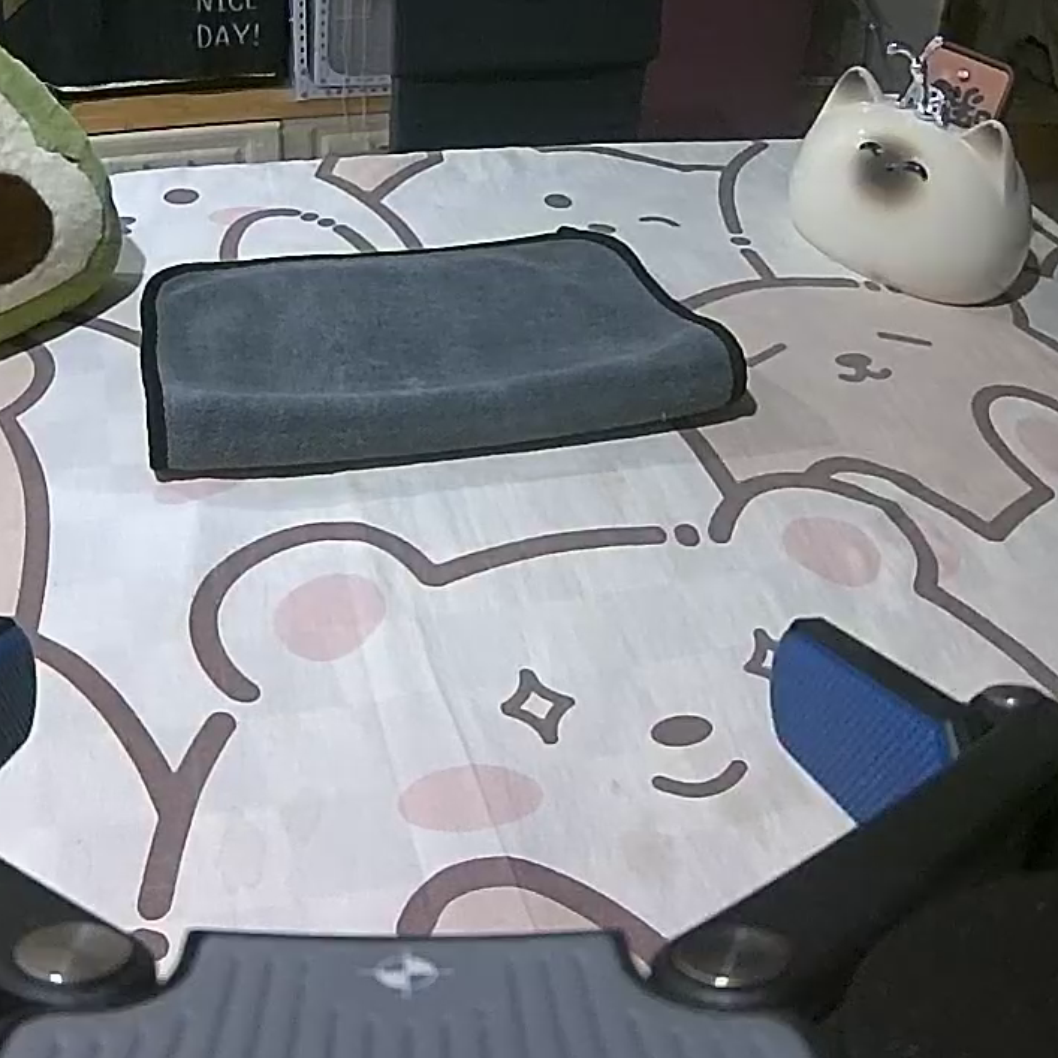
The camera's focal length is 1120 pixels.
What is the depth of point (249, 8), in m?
2.246
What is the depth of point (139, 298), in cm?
62.0
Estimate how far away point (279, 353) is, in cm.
58.3
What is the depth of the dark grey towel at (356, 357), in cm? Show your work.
Physical size ≈ 29.9 cm
Edges: (144, 378), (718, 323)
Apparent size = √((718 - 144)² + (378 - 323)²) = 577 px
Depth = focal length · physical size / apparent size = 1120 · 29.9 / 577 = 58.0 cm
